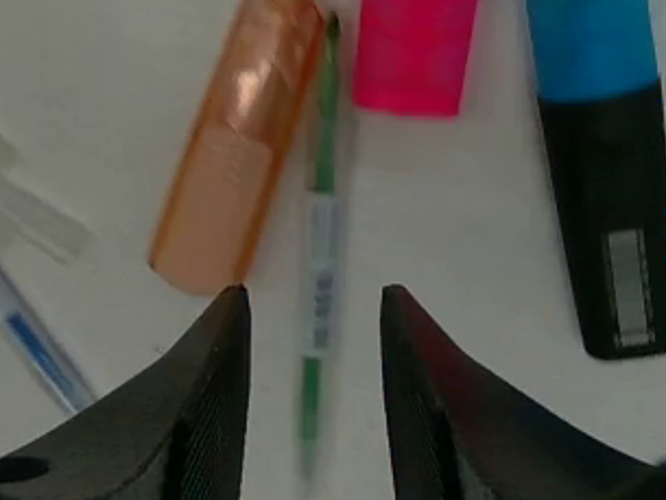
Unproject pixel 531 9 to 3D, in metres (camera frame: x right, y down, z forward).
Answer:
(0.045, -0.054, 0.191)

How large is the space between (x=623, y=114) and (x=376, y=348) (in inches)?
3.74

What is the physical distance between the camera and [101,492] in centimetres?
6.7

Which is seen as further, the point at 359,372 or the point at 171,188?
the point at 359,372

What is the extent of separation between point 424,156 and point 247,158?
0.148 feet

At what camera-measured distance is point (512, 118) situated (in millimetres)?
211

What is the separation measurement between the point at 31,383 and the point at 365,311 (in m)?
0.108

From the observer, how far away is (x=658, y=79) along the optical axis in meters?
0.192

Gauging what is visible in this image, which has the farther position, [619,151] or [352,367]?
[352,367]

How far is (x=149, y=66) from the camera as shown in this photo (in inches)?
8.58

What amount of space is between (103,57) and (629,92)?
0.426 feet

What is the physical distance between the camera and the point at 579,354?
0.780 ft

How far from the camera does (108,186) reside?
0.770 ft

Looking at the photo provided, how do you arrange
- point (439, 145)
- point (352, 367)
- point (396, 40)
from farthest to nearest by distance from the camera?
1. point (352, 367)
2. point (439, 145)
3. point (396, 40)

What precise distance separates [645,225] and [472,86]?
53 mm

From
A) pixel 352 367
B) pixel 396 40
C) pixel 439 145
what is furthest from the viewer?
pixel 352 367

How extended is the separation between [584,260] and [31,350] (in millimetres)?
161

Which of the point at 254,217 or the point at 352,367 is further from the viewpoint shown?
the point at 352,367

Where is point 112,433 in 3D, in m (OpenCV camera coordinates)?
(-0.022, 0.018, 0.087)

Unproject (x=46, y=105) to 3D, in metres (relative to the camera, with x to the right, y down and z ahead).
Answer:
(-0.077, -0.039, 0.226)

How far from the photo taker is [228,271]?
0.743 ft

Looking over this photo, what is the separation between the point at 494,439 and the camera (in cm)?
8.3

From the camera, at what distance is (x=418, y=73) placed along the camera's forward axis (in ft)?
0.639
